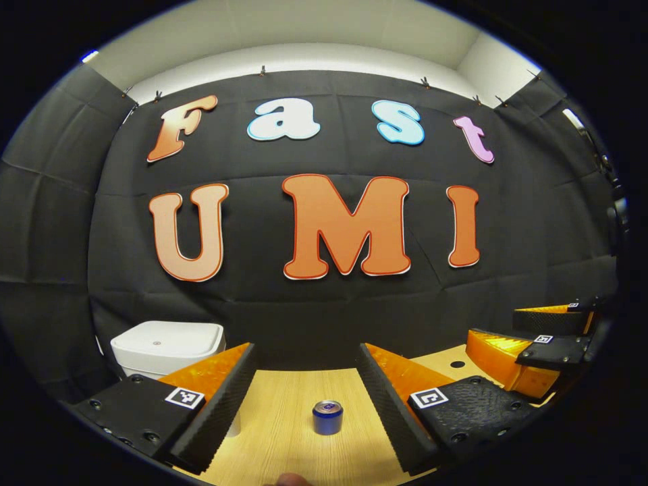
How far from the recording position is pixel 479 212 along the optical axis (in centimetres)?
65.6

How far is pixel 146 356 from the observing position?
0.226 m

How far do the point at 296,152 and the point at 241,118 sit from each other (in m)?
0.308

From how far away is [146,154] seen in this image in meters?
0.600

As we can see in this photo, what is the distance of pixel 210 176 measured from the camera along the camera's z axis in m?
0.604

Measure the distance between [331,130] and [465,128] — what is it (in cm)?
61.6

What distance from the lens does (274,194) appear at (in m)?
0.588

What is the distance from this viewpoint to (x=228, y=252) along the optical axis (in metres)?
0.561

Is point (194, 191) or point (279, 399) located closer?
point (279, 399)

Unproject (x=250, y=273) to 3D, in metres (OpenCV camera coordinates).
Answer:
(-0.200, 0.096, 0.561)

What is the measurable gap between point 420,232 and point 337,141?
1.378 ft

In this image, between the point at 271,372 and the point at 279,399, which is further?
the point at 271,372

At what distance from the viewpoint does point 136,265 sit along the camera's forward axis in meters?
0.542

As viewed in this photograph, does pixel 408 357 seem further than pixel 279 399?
Yes

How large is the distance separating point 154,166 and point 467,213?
118.2 centimetres

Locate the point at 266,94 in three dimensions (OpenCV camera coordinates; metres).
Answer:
(-0.216, -0.697, 0.669)

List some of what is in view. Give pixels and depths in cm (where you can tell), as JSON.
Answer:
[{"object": "wooden desktop", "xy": [279, 405], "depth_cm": 43.1}, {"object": "white bin", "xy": [167, 347]}, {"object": "blue pop can", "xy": [327, 416]}]

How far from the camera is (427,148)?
638 mm
